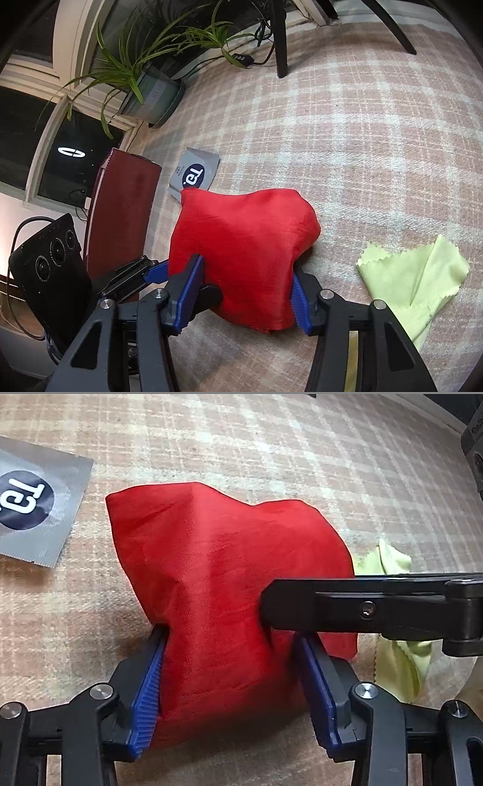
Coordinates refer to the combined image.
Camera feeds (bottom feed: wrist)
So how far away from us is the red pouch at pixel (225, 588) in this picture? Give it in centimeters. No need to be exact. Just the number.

11

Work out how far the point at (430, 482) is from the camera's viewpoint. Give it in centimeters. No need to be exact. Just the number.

35

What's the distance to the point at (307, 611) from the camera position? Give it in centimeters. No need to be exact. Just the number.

10

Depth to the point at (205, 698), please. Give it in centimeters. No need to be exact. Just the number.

10

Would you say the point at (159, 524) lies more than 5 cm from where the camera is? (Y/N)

Y.

